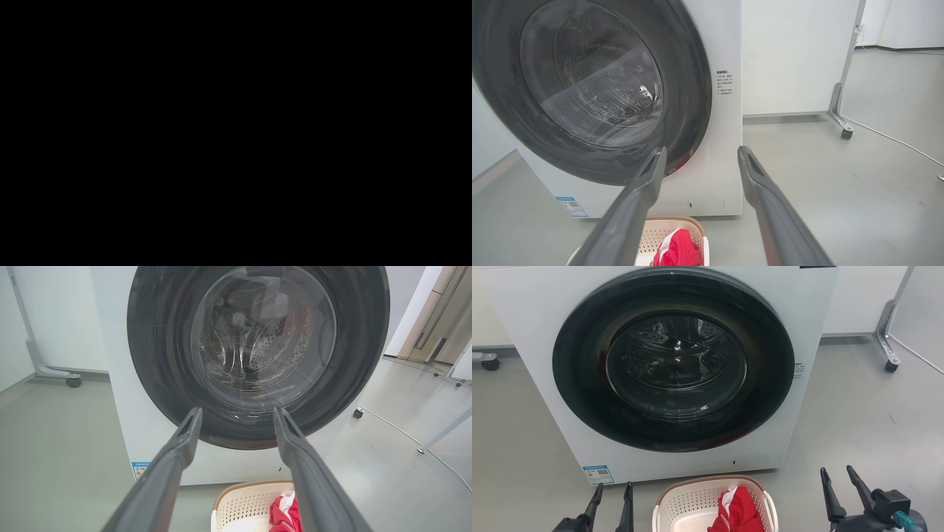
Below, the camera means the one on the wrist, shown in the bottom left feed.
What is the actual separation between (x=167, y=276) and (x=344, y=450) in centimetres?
107.2

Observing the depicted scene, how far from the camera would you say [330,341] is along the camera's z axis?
14.72 inches

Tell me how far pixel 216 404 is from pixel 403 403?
213.9cm

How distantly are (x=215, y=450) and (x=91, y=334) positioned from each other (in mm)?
1059

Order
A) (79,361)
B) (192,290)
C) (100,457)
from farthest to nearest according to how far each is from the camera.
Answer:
1. (79,361)
2. (100,457)
3. (192,290)

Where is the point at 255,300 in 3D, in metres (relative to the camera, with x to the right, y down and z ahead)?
(0.034, -0.199, 0.325)

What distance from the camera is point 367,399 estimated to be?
5.279 feet

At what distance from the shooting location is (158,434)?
0.441 m

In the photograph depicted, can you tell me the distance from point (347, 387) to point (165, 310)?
0.408 m

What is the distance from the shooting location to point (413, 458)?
40.16 inches

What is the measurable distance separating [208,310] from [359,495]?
2.899ft

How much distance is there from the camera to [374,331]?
0.341m

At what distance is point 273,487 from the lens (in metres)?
0.510

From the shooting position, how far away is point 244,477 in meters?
0.590

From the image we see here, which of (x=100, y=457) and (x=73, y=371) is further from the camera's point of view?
(x=73, y=371)

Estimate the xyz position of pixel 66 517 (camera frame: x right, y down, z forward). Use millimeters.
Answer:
(-474, 303, 462)

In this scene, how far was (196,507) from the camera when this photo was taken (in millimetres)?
555

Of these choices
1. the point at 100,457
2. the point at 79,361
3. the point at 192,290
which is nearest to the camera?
the point at 192,290

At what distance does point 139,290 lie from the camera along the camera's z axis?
0.264 meters

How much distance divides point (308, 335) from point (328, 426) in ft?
0.849

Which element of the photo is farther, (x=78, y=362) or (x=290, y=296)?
(x=78, y=362)

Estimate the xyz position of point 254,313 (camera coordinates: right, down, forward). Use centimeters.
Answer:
(3.3, -18.3, 34.5)
